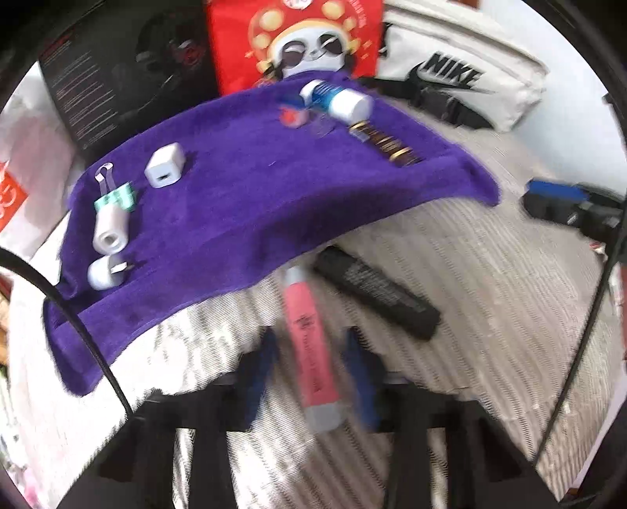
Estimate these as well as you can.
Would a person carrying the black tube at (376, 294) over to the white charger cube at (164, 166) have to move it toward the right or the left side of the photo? left
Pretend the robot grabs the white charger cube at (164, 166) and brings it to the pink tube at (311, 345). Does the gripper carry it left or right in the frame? right
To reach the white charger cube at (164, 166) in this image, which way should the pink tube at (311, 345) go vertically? up
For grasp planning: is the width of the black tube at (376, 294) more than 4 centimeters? no
